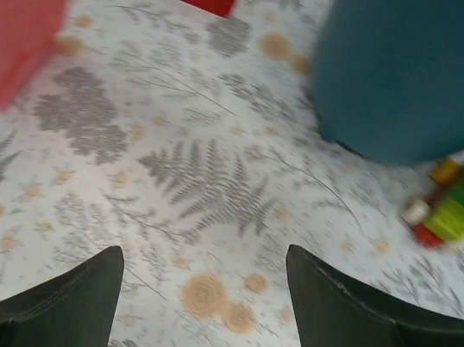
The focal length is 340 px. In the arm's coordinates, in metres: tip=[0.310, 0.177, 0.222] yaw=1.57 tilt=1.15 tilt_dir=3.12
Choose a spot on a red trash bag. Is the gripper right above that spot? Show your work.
Red trash bag: at (3, 58)
Where the gripper would land: (196, 283)
Error right in the image ≈ -0.198 m
Error up in the image ≈ 0.216 m
Image right, in the arm's axes = (cos(yaw), sin(yaw)) = (cos(1.57), sin(1.57)) = (0.001, 1.000)
Image up, in the arm's axes = (-sin(yaw), cos(yaw)) = (-1.000, 0.001)
Move = error right × image right + error up × image up = -0.198 × (0.001, 1.000) + 0.216 × (-1.000, 0.001) = (-0.216, -0.198) m
New position = tip + move = (0.310, 0.177) + (-0.216, -0.198) = (0.094, -0.021) m
Distance to move = √((-0.216)² + (-0.198)²) = 0.293 m
Lined up (within 0.02 m)? 0.293 ≥ 0.02, so no
